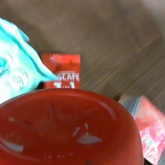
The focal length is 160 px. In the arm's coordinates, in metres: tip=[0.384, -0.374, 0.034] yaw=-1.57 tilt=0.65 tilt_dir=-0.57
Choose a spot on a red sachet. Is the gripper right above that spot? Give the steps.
Red sachet: at (63, 70)
Where the gripper would land: (46, 133)
Offset right in the image ≈ 0.009 m
Offset up in the image ≈ 0.050 m
Image right, in the arm's axes = (cos(yaw), sin(yaw)) = (cos(-1.57), sin(-1.57)) = (0.001, -1.000)
Image up, in the arm's axes = (-sin(yaw), cos(yaw)) = (1.000, 0.001)
Move = offset right · image right + offset up · image up = 0.009 · (0.001, -1.000) + 0.050 · (1.000, 0.001) = (0.050, -0.009) m
Goal = tip + move = (0.384, -0.374) + (0.050, -0.009) = (0.434, -0.383) m
Distance to move = √(0.050² + (-0.009)²) = 0.051 m
Lined up (within 0.02 m)? 0.051 ≥ 0.02, so no
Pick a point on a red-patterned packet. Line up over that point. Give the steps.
Red-patterned packet: at (153, 126)
Where the gripper would land: (46, 133)
Offset right in the image ≈ 0.091 m
Offset up in the image ≈ 0.005 m
Image right, in the arm's axes = (cos(yaw), sin(yaw)) = (cos(-1.57), sin(-1.57)) = (0.001, -1.000)
Image up, in the arm's axes = (-sin(yaw), cos(yaw)) = (1.000, 0.001)
Move = offset right · image right + offset up · image up = 0.091 · (0.001, -1.000) + 0.005 · (1.000, 0.001) = (0.005, -0.091) m
Goal = tip + move = (0.384, -0.374) + (0.005, -0.091) = (0.389, -0.465) m
Distance to move = √(0.005² + (-0.091)²) = 0.091 m
Lined up to begin with (within 0.02 m)? 0.091 ≥ 0.02, so no
